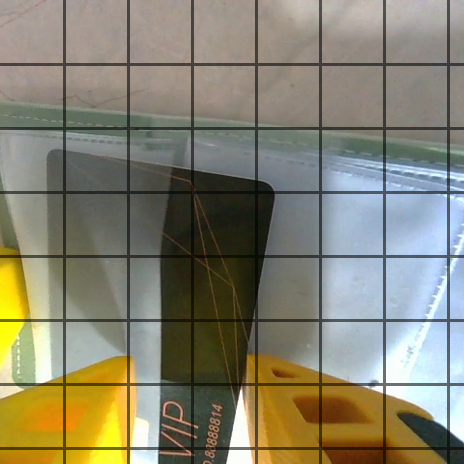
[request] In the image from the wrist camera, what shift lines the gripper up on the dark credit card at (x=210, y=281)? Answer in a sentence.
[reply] Depth aside, aligning with the dark credit card at (x=210, y=281) needs a move of 0.5 centimetres to the right and 2.1 centimetres up.
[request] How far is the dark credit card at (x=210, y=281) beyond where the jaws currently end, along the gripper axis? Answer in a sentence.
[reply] Counting only the direction the gripper points, the dark credit card at (x=210, y=281) is ahead of the jaw tips by 1.0 centimetres.
